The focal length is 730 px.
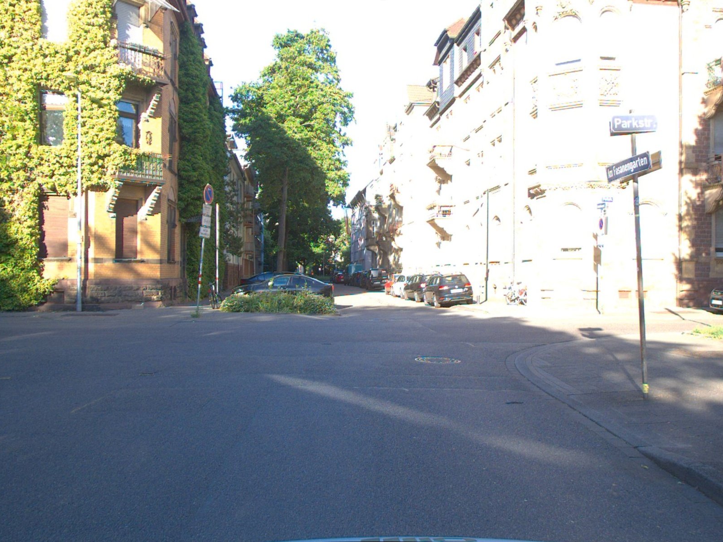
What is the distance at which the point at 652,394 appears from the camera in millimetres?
8630

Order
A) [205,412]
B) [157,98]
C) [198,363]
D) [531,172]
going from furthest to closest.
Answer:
[531,172], [157,98], [198,363], [205,412]

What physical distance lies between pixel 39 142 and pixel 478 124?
76.0ft

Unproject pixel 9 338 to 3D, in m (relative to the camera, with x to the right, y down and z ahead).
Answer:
(-7.44, 1.37, 15.65)

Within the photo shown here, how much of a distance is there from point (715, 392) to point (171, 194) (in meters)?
24.4

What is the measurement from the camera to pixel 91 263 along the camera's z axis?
2517 cm

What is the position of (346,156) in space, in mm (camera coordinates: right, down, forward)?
(-1028, -7400, 49186)

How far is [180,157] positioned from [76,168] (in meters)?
6.75

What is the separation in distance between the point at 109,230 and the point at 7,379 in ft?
52.8

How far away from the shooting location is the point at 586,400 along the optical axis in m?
8.53

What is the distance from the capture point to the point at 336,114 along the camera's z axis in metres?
51.0

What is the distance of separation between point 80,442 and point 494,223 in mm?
31235

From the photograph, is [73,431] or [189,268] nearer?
[73,431]

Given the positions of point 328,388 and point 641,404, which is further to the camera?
point 328,388

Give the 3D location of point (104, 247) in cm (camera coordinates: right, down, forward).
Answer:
(-886, -79, 2540)

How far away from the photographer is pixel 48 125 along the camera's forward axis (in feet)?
87.4

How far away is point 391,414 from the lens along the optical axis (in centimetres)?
752

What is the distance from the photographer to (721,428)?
684 centimetres

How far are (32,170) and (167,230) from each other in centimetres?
551

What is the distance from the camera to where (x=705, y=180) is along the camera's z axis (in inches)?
1104

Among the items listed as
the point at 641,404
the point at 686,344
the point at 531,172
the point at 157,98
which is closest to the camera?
the point at 641,404

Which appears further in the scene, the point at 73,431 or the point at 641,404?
the point at 641,404

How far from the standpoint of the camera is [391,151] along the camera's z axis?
75.6m
